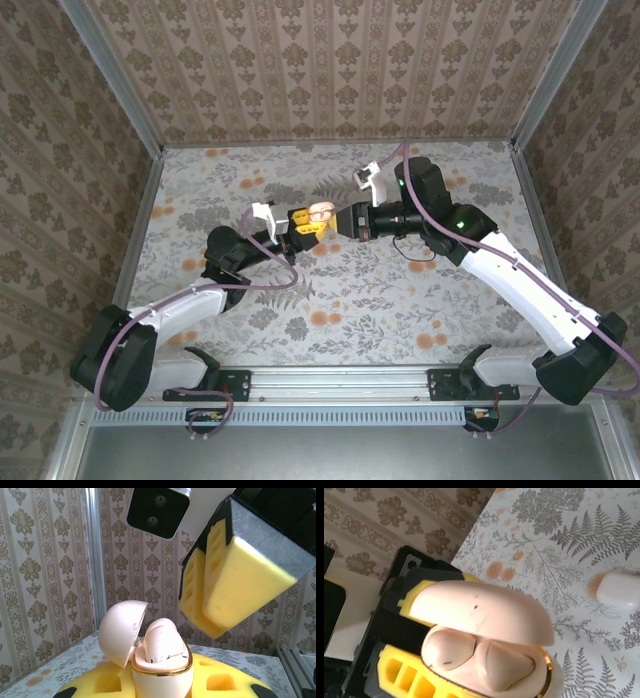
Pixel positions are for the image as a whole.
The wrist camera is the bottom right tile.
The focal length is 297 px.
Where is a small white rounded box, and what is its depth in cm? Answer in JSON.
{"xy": [624, 589], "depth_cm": 36.9}
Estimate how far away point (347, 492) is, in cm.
60.2
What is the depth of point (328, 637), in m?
0.145
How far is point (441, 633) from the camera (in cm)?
10.5
